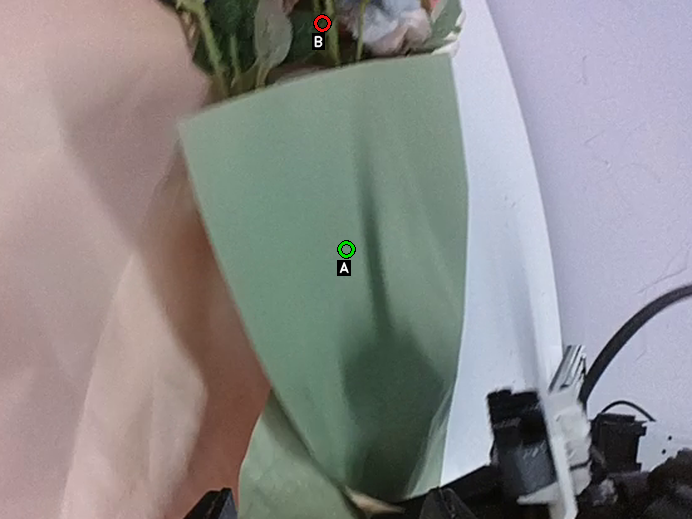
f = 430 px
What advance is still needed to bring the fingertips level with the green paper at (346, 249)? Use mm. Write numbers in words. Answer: one hundred twenty-seven millimetres
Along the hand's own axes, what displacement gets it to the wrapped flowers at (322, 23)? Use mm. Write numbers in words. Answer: seven millimetres left, one hundred twenty-nine millimetres up, one hundred sixty-seven millimetres forward
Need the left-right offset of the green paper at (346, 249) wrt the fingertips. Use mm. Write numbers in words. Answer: four millimetres right
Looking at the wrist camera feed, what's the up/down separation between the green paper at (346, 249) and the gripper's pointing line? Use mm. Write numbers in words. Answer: nineteen millimetres up
